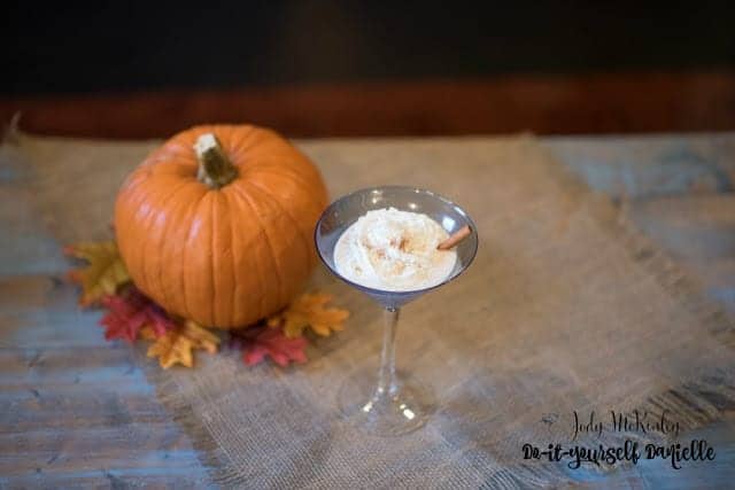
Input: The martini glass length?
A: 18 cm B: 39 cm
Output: A
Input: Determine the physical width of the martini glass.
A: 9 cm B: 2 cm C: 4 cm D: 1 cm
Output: A
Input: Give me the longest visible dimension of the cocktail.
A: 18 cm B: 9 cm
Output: A
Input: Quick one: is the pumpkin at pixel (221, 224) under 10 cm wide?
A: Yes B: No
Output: B
